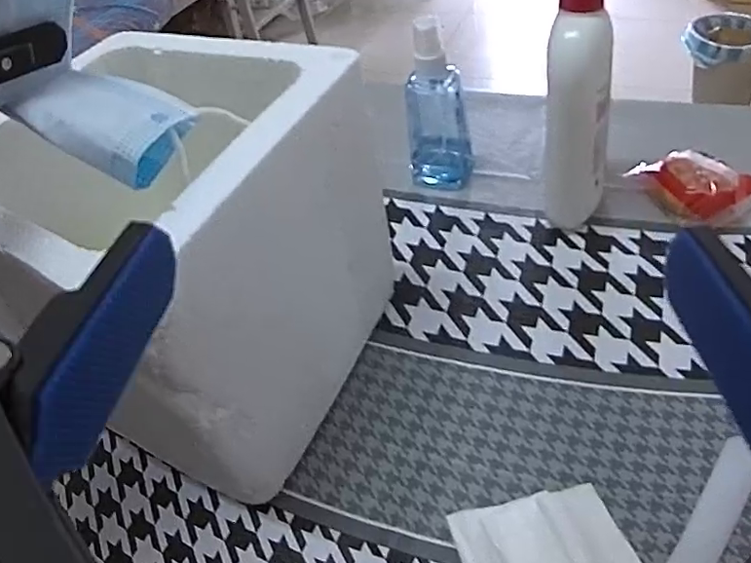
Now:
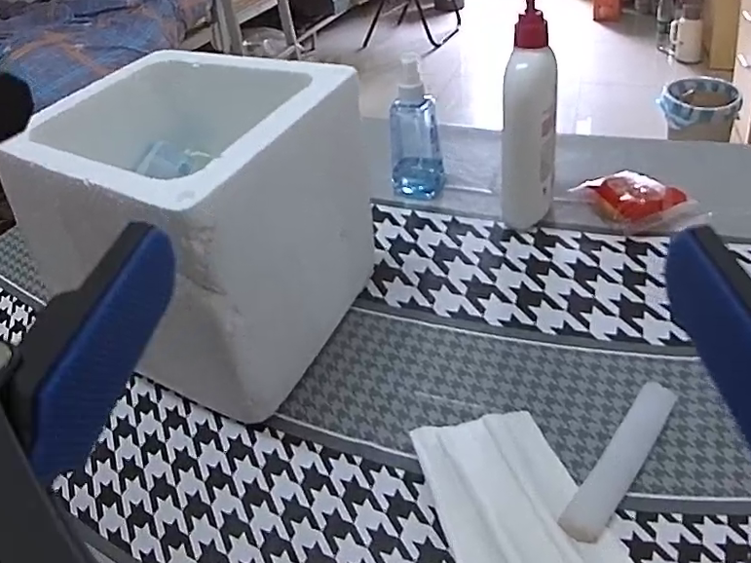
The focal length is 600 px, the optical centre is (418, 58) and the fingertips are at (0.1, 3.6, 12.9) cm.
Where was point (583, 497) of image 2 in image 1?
out of view
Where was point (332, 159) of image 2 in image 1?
[334, 168]
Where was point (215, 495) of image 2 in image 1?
out of view
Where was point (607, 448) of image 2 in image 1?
[685, 527]
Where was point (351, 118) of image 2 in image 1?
[355, 115]
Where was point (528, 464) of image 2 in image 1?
[591, 552]
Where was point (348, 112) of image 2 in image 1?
[351, 108]
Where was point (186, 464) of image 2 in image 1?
[180, 552]
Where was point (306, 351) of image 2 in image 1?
[314, 410]
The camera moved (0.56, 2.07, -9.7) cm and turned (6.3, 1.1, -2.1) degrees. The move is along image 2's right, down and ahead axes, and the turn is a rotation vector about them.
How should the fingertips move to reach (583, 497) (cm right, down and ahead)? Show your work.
Same point in image 1: out of view, so can't triangulate
Depth by eye ≈ 22.7 cm
Right of the camera ≈ 8.1 cm
Down from the camera ≈ 21.6 cm
From the fingertips = (right, down, depth) - fingertips = (8.1, 21.6, 22.7) - (0.1, 3.6, 12.9) = (8.0, 18.0, 9.8) cm
Between the fingers? no
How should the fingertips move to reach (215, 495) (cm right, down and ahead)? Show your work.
Same point in image 1: out of view, so can't triangulate
Depth by eye ≈ 24.3 cm
Right of the camera ≈ -10.8 cm
Down from the camera ≈ 23.4 cm
From the fingertips = (right, down, depth) - fingertips = (-10.8, 23.4, 24.3) - (0.1, 3.6, 12.9) = (-10.9, 19.8, 11.4) cm
Between the fingers? no
